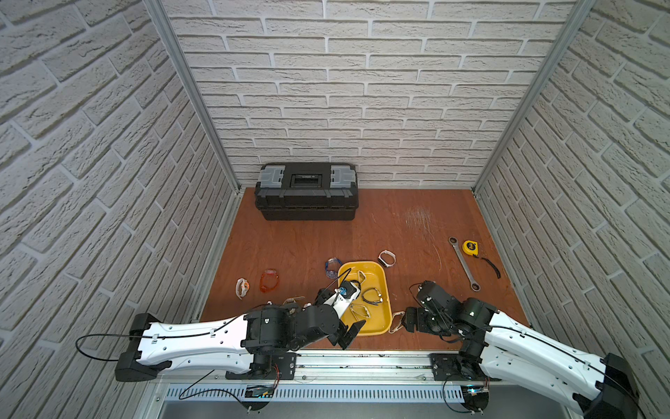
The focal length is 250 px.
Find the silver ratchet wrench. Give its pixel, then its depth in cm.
(453, 240), 104.0 cm
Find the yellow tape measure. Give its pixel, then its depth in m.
(470, 247), 0.995 m
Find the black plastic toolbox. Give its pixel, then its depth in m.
(285, 191), 0.978 m
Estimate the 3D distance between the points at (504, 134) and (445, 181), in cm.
31.6
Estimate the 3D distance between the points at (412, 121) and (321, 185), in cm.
44.2
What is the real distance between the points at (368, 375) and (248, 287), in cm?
49.3
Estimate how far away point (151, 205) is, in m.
0.717
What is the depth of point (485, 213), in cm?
120.4
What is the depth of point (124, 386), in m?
0.644
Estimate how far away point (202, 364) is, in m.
0.554
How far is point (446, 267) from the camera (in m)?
0.970
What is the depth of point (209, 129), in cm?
99.7
